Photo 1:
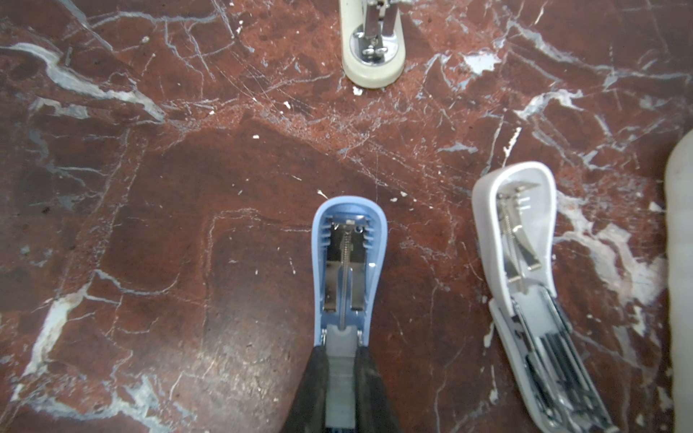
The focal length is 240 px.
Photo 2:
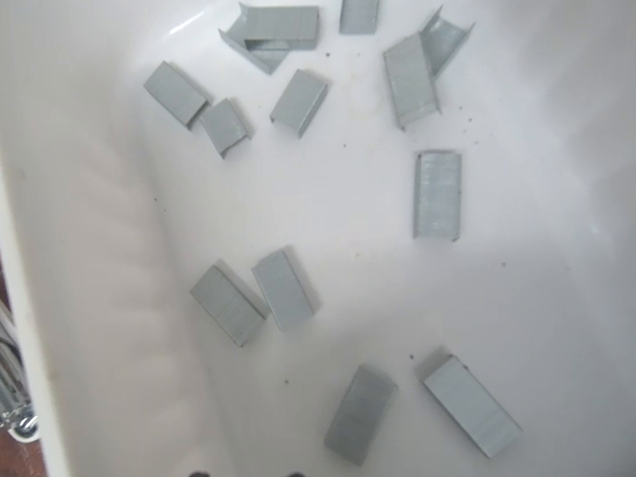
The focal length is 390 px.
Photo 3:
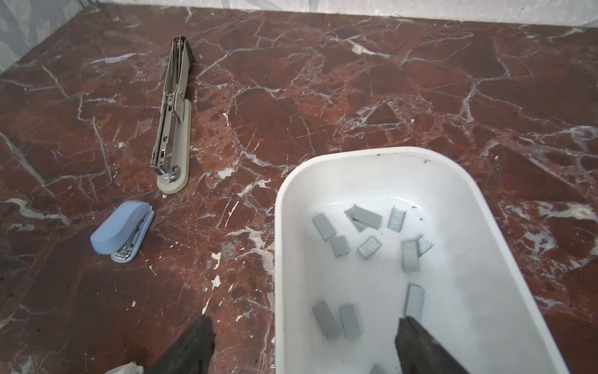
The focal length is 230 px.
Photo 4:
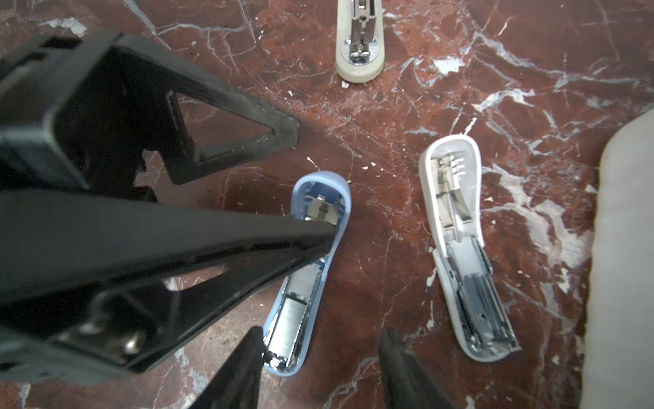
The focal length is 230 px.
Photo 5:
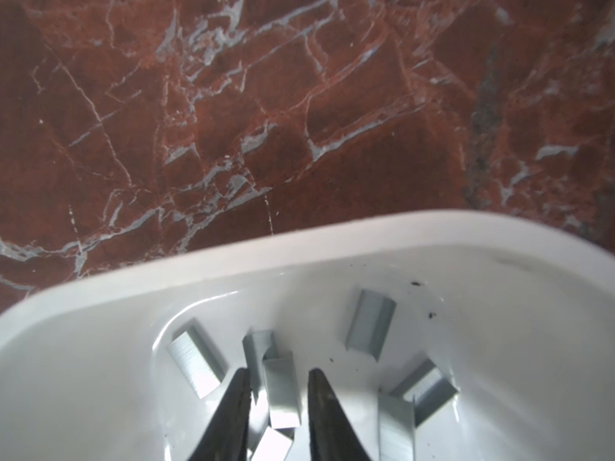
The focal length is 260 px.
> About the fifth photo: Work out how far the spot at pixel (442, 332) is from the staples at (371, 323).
about 2.8 cm
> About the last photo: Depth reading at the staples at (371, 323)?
about 10.9 cm
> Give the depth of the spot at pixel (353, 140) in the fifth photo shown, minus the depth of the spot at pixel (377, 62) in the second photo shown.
-3.9 cm
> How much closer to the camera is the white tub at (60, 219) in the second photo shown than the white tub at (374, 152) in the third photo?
11.7 cm
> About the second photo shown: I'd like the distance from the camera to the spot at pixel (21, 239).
about 8.0 cm
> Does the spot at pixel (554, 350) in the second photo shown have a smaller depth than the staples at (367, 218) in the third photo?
yep
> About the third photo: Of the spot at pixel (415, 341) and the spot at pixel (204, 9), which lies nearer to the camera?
the spot at pixel (415, 341)
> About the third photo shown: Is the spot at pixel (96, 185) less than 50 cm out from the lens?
yep
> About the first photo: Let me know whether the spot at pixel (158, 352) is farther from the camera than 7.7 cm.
yep
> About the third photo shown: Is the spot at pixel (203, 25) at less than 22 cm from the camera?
nope
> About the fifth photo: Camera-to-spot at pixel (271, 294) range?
about 10.9 cm
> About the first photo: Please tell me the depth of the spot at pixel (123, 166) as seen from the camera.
about 13.7 cm
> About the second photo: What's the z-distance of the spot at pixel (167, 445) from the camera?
about 10.3 cm
